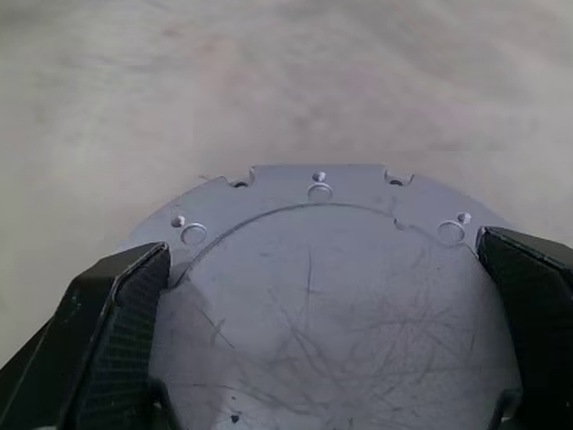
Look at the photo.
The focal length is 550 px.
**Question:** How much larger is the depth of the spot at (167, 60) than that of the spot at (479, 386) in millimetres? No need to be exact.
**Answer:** 104

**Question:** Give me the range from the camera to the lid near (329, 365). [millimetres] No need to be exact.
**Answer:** 87

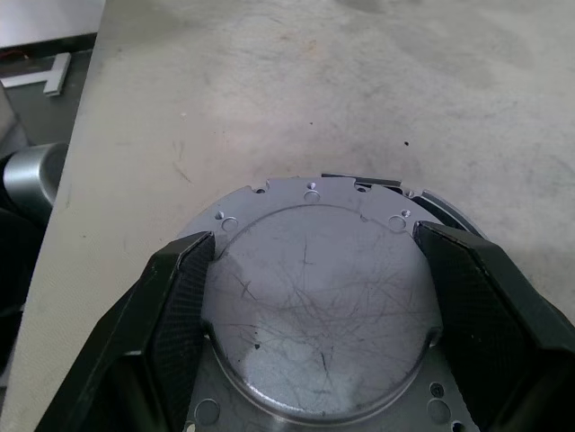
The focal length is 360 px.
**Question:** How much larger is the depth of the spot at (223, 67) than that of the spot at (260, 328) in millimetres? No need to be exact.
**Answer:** 112

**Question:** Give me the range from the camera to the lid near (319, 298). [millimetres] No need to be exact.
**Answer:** 88

